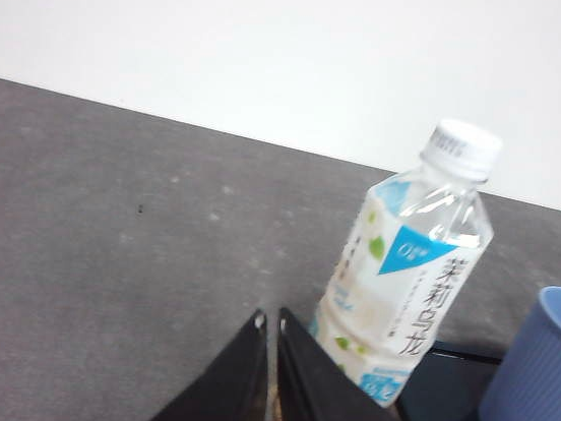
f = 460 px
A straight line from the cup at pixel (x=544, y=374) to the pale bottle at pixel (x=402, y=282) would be 16 centimetres long.
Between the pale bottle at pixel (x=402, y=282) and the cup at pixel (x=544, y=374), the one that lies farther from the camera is the cup.
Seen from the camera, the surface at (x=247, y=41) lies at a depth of 67 centimetres.
